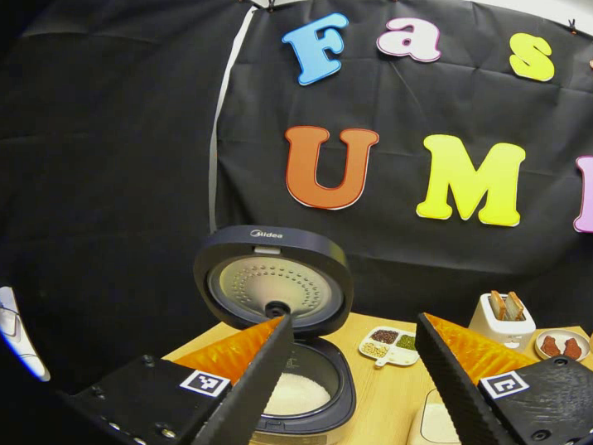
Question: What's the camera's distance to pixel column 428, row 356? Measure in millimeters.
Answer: Approximately 108 millimeters

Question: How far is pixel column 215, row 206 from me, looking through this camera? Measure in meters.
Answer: Approximately 0.992 meters

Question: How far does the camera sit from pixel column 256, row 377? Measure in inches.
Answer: Approximately 3.6 inches

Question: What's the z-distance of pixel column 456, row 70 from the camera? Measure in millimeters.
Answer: Approximately 578 millimeters

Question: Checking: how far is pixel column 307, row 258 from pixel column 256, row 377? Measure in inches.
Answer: Approximately 8.2 inches

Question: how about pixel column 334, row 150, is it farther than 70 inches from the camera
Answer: No

